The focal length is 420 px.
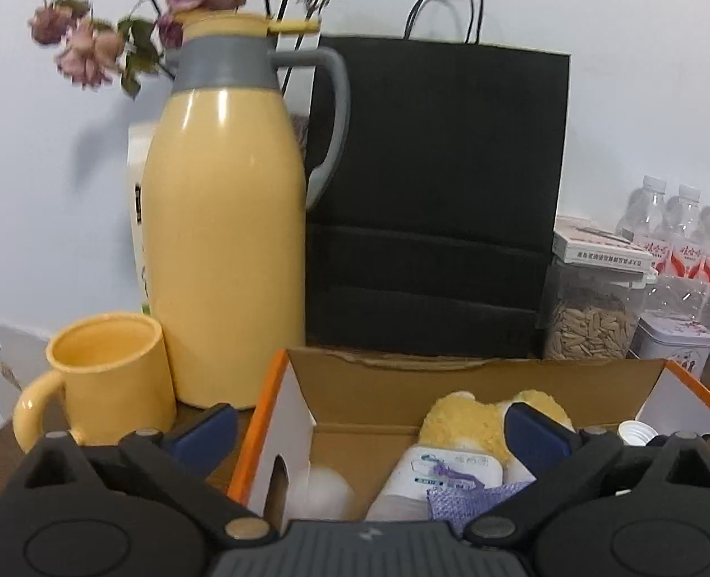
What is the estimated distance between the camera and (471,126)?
1.190 feet

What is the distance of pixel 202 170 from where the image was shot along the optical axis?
266 millimetres

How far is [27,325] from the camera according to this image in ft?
2.29

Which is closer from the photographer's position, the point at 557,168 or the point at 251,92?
the point at 251,92

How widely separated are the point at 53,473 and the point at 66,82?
72.6 centimetres

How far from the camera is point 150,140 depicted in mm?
361

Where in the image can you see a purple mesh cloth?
(465, 504)

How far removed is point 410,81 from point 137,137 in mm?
276

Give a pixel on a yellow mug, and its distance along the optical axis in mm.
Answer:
[105, 372], 233 mm

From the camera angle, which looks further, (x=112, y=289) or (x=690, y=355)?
(x=112, y=289)

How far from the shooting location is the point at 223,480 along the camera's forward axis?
247 millimetres

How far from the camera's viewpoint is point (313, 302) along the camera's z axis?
1.450ft

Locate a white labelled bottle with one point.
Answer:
[442,476]

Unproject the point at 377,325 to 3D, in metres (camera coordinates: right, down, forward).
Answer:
(0.023, 0.038, 0.435)

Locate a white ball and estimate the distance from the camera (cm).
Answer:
(327,493), 24.3 cm

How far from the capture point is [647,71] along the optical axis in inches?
15.18

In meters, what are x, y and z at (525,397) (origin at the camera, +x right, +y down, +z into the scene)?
(0.111, 0.070, 0.250)

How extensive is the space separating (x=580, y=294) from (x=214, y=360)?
1.129ft

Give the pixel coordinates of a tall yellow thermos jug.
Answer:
(226, 243)

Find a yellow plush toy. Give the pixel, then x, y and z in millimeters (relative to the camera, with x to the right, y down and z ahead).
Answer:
(473, 422), at (73, 83, 242)

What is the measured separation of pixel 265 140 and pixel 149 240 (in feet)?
0.38

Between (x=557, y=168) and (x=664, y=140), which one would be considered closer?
(x=557, y=168)

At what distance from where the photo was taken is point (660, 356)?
36.8 cm
